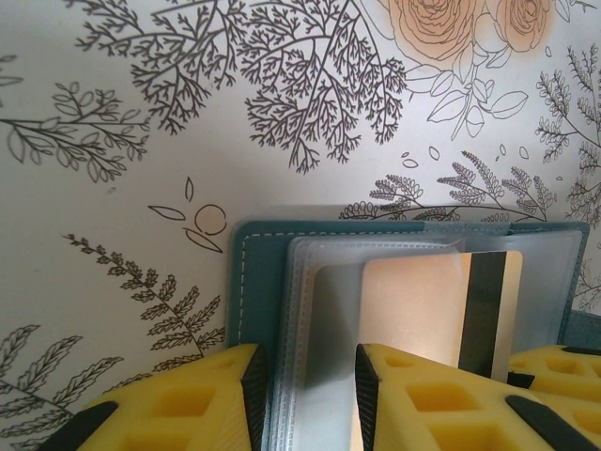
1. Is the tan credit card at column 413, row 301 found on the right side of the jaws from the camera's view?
Yes.
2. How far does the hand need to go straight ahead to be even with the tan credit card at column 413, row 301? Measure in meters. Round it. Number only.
0.02
